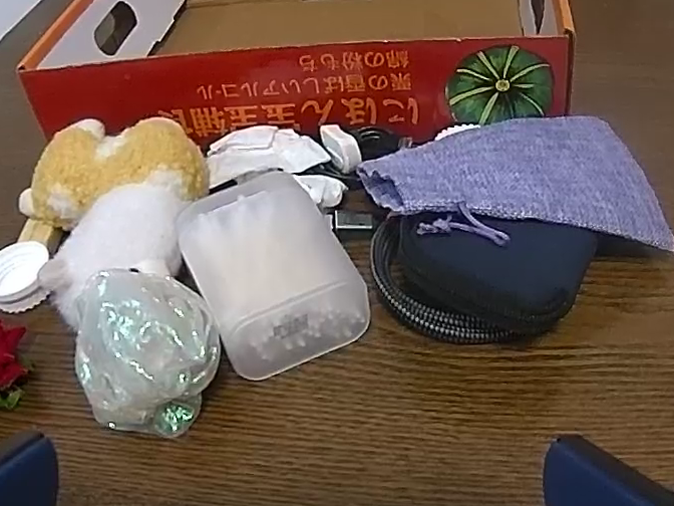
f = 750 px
[request] Which direction, right or left, would a robot push the purple cloth pouch at x=524, y=177 to get it to the frosted plastic container at x=273, y=277?
[1] left
[2] right
[reply] 1
[request] Considering only width, is the crumpled shiny bag at x=147, y=347 too wide to pass between fingers opened to 9 cm?
[1] No
[2] Yes
[reply] 1
[request] For the crumpled shiny bag at x=147, y=347, the stationary target, which direction must the dark blue case at x=493, y=272 be moved horizontally in the image?
[1] right
[2] left
[reply] 2
[request] Seen from the camera, does the crumpled shiny bag at x=147, y=347 appear farther or closer than the open red cardboard box at x=303, y=86?
[1] closer
[2] farther
[reply] 1
[request] Express, in the camera's frame, the shift needed to bring the yellow-and-white plush toy at x=122, y=192 to the location of the frosted plastic container at x=273, y=277: left/right, up/down, forward/back.
[1] left: 7.5 cm, down: 4.0 cm and back: 4.0 cm
[2] right: 7.5 cm, up: 4.0 cm and back: 4.0 cm
[3] right: 7.5 cm, down: 4.0 cm and back: 4.0 cm
[4] left: 7.5 cm, up: 4.0 cm and back: 4.0 cm
[reply] 3
